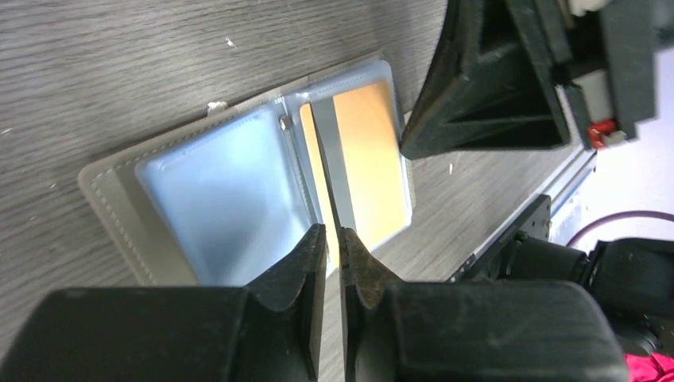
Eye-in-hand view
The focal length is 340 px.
[request] In this wrist-cam shot, is the card holder near 207,196 on the left or the right side of the fingers?
[reply] left
